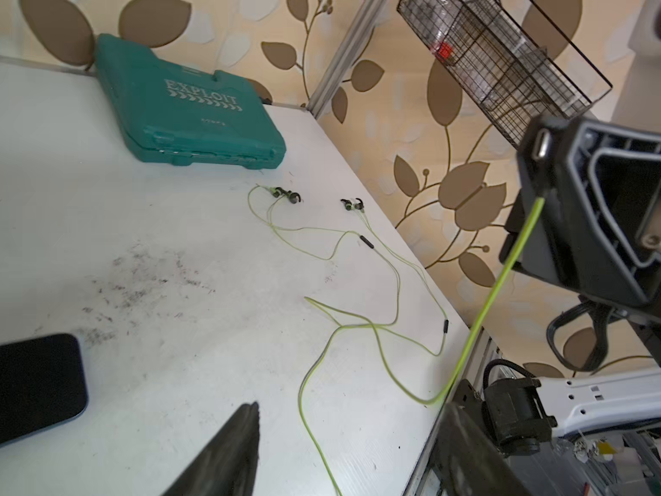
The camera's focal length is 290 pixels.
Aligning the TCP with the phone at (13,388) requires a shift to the left.
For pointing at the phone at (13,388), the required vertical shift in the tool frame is down.
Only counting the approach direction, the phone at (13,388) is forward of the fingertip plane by 9.3 cm.
